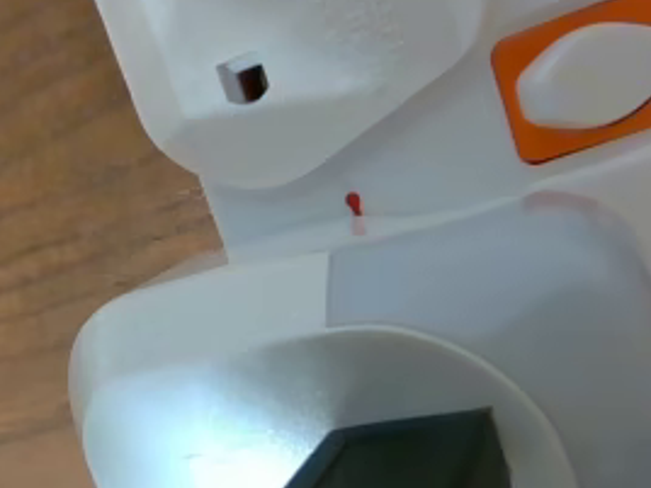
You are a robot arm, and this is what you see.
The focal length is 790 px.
> What's the z-distance of the spot at (95, 246) from the camera, in inches? Roughly is fine. Reply in plain English.
6 inches.
> please estimate depth for the spot at (122, 333)
In inches, please. Roughly is fine. Reply in plain English.
Maybe 4 inches.
> What is the distance between the camera and the spot at (64, 426), in inches? Roughly is fine. Reply in plain English.
That's 6 inches.
